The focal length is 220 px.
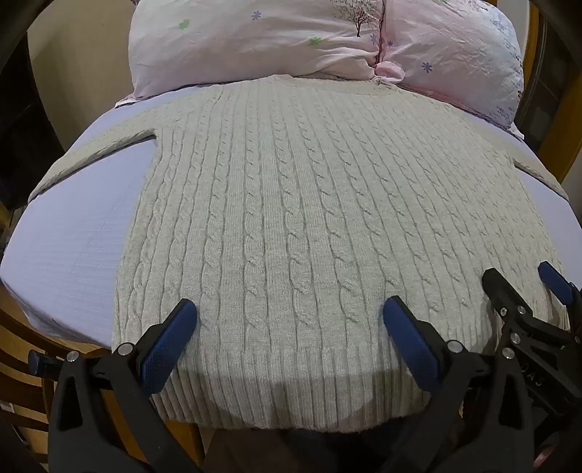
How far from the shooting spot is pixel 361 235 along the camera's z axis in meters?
0.139

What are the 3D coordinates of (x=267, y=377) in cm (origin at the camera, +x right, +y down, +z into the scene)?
(-1.0, 6.7, 9.2)

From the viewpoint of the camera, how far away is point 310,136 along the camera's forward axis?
20.6cm

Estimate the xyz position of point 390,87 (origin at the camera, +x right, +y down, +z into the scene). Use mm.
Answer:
(190, -285, 322)

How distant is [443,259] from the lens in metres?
0.127

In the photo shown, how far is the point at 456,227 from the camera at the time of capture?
0.143 meters

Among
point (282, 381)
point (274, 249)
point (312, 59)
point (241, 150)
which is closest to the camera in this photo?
point (282, 381)

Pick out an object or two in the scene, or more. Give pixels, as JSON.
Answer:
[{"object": "lavender sheet", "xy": [73, 233]}, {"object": "pink floral pillows", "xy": [255, 40]}, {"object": "cream cable-knit sweater", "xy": [284, 204]}]

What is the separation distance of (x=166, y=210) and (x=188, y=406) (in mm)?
134

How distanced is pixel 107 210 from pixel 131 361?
17.3 centimetres

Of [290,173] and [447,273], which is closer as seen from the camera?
[447,273]

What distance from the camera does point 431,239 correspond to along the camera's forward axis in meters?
0.137

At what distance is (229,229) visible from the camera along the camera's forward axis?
14.1 cm

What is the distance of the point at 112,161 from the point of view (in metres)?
0.211

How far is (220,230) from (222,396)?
0.100 meters

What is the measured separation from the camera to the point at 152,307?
10.9cm

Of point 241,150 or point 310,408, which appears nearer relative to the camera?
point 310,408

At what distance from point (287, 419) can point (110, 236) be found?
18.4 cm
